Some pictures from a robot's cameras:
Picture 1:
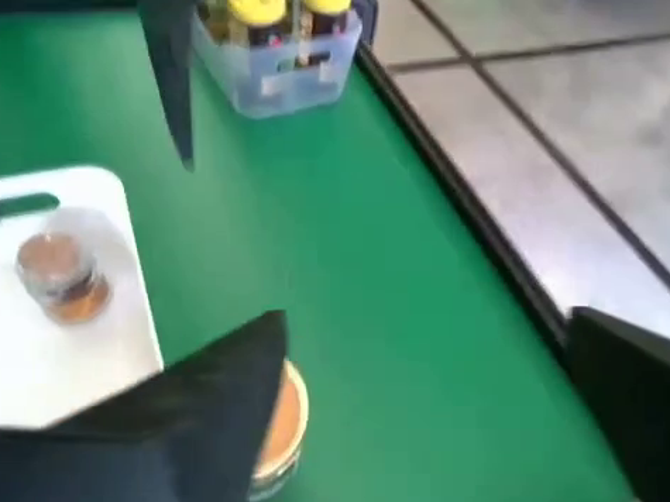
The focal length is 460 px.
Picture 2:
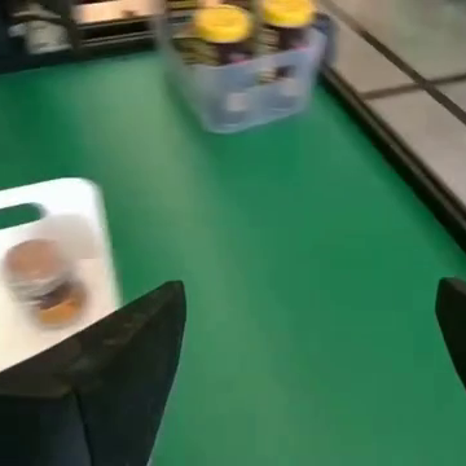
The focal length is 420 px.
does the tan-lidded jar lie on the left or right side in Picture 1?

left

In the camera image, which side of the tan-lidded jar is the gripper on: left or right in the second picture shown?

right

